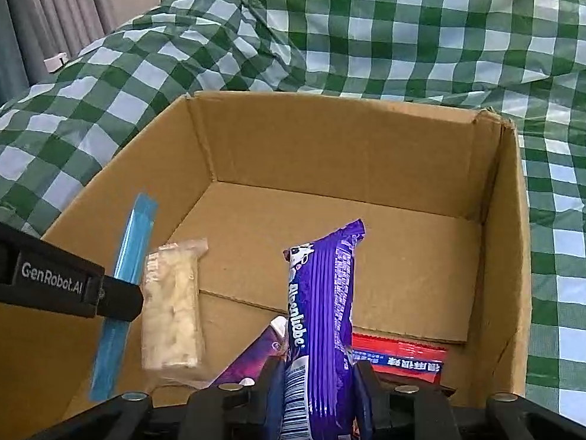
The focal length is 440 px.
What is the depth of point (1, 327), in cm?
21.6
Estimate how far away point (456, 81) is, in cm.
50.0
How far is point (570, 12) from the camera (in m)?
0.417
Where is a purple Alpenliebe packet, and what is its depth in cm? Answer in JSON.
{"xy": [319, 385], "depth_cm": 12.8}
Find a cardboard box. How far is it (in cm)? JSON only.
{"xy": [257, 173], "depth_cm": 41.1}
